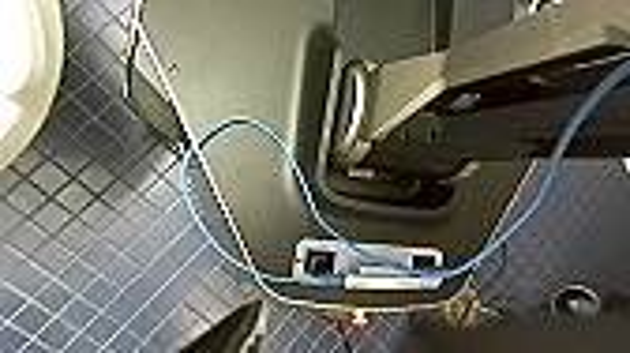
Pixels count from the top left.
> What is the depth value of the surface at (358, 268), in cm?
41.8 centimeters
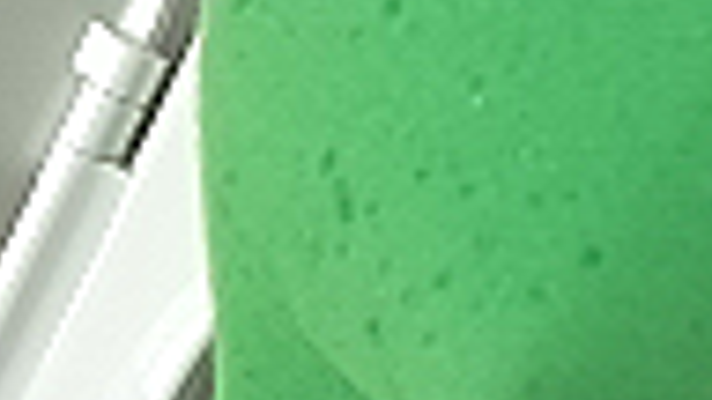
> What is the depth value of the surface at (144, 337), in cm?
24.0 centimeters
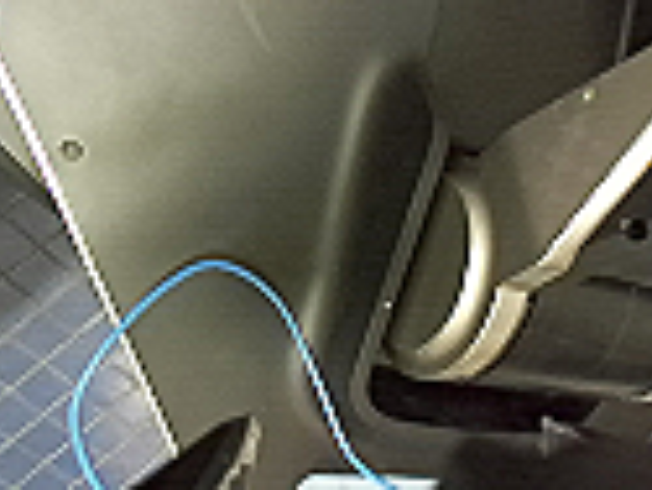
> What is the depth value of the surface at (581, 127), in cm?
20.0 centimeters
